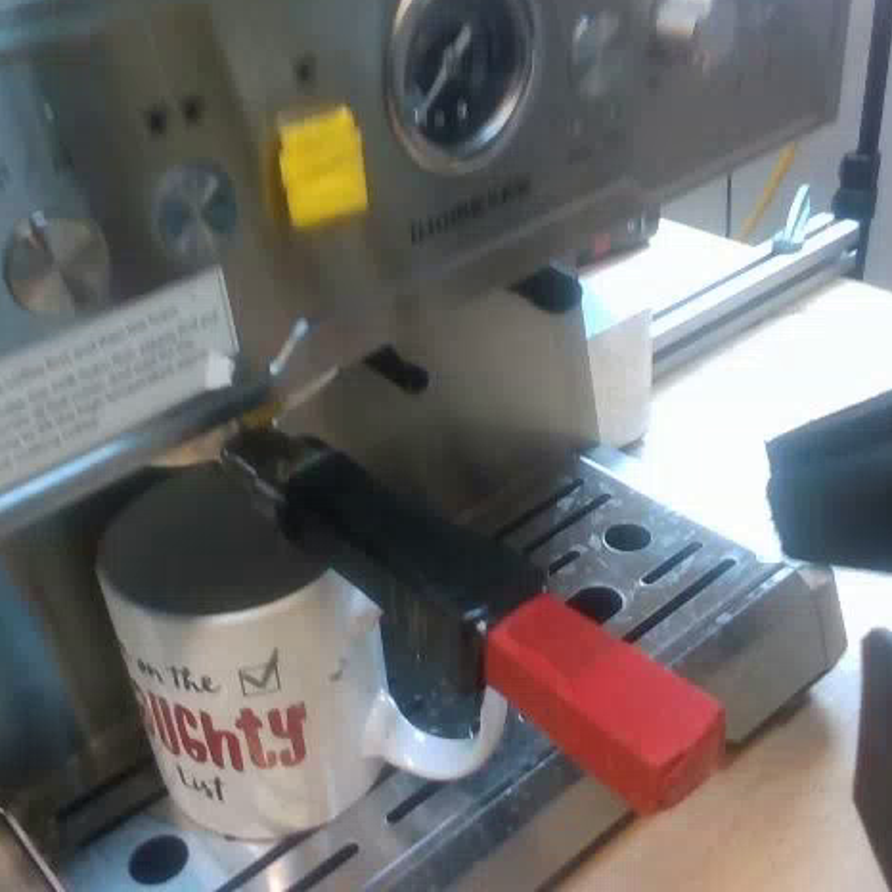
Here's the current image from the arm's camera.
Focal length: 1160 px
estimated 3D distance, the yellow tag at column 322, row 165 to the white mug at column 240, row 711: 17 cm
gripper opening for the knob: 2 cm
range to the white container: 59 cm
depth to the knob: 21 cm
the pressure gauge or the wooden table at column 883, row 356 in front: the pressure gauge
